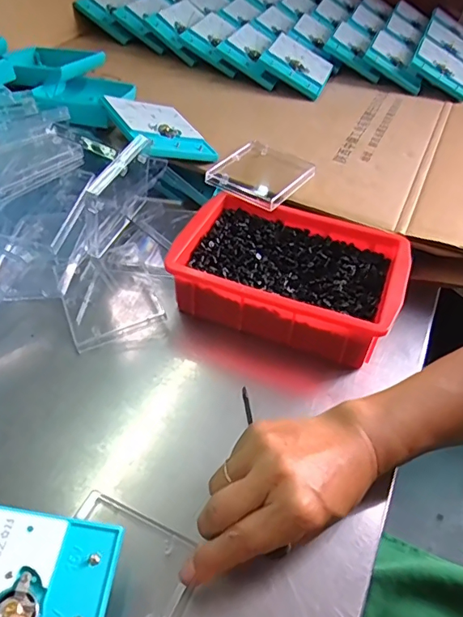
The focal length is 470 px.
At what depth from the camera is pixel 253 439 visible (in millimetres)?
295

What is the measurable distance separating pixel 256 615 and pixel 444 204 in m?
0.426

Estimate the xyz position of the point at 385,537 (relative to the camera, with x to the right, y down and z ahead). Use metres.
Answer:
(0.177, 0.263, 0.540)

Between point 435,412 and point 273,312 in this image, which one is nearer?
point 435,412

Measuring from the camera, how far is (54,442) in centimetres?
35.7

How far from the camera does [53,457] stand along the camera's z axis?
0.347 m

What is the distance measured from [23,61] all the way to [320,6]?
1.638 feet

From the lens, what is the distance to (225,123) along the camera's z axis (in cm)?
59.0

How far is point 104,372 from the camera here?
405 millimetres

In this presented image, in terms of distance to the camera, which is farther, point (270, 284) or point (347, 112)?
point (347, 112)

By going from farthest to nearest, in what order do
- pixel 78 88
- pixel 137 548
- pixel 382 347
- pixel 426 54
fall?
pixel 426 54 > pixel 78 88 > pixel 382 347 > pixel 137 548

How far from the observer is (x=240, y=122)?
0.585m

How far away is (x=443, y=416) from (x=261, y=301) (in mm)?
163

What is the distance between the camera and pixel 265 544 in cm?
26.0

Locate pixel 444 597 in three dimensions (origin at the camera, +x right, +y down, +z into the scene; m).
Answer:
(0.206, 0.279, 0.454)

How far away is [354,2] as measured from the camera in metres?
0.883

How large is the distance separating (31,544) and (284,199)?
0.380m

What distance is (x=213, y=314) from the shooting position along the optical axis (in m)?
0.440

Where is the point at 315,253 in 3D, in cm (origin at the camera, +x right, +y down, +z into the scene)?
(8.3, -5.5, 46.3)

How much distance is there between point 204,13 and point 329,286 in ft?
1.872

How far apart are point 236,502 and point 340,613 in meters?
0.099

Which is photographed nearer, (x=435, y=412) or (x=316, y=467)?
(x=316, y=467)

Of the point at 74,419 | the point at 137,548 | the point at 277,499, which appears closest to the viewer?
the point at 277,499
